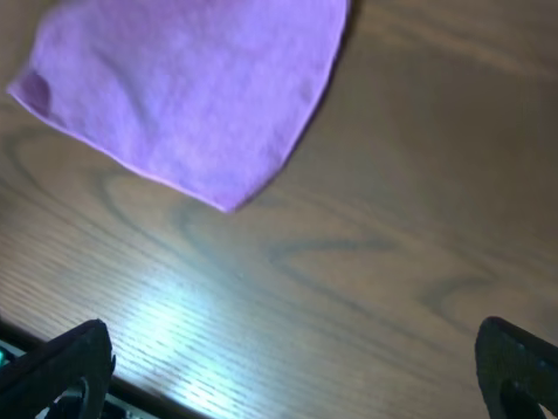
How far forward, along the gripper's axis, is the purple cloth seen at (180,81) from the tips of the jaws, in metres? ~0.322 metres
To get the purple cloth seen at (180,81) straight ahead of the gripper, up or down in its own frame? Up
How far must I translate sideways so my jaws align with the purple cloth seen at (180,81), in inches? Left by 4.3 inches
